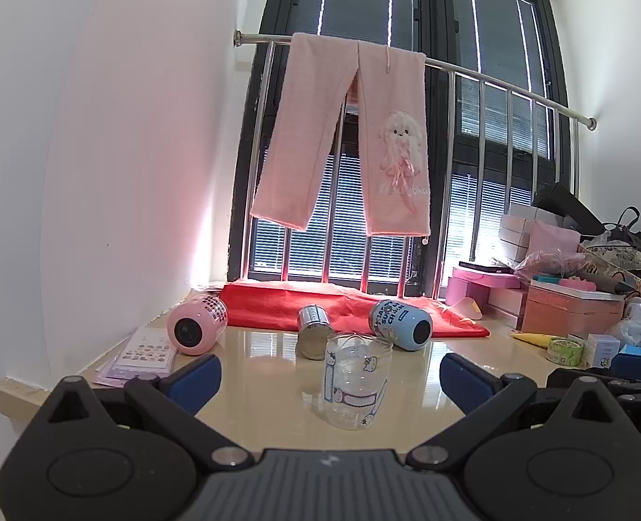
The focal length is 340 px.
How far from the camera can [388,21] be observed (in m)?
1.18

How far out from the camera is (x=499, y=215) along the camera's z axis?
117.0 centimetres

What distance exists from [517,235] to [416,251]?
0.38 metres

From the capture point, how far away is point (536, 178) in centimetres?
115.4

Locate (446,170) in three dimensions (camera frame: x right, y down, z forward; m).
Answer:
(0.441, -0.322, 1.129)

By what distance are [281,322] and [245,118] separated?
77.2 centimetres

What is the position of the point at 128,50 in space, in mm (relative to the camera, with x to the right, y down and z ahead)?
(-286, -314, 381)

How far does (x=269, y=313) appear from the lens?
30.50 inches

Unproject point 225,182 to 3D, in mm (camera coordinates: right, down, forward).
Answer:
(-328, -272, 1138)

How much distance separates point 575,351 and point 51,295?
0.86m

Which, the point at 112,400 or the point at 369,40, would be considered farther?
the point at 369,40

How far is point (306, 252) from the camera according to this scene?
1148 millimetres

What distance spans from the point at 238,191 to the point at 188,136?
394mm

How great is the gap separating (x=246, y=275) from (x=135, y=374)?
2.361 feet

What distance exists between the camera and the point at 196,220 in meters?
0.94

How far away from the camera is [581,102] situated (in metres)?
1.17

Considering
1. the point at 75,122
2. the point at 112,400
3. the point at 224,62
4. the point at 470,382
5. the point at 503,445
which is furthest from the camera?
the point at 224,62

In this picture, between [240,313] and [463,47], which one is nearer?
[240,313]

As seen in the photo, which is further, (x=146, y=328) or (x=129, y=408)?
(x=146, y=328)

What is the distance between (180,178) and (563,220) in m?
1.22

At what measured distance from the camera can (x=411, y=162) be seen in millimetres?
995

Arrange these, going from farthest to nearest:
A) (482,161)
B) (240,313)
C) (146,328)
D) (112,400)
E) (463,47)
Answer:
1. (463,47)
2. (482,161)
3. (240,313)
4. (146,328)
5. (112,400)

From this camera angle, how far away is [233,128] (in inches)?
44.06
